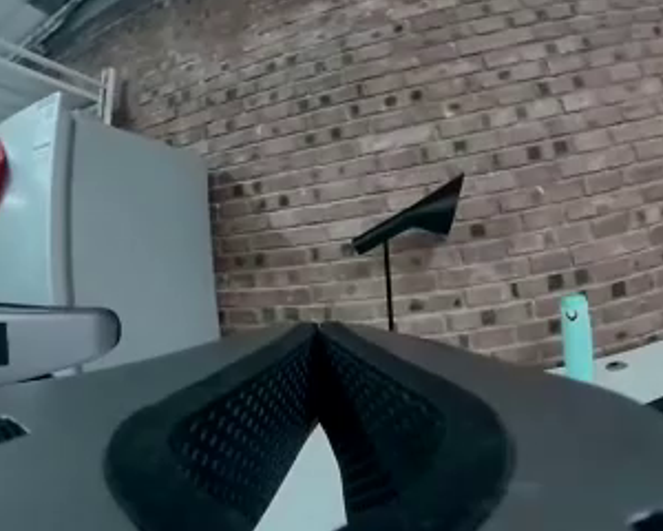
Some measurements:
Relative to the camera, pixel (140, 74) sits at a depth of 1.132m.
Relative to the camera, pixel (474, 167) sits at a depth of 0.848m.
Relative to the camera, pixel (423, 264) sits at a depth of 0.920m.
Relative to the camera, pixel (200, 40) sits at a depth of 1.035m.
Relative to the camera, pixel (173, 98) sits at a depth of 1.091m.
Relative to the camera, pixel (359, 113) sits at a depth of 0.912m.
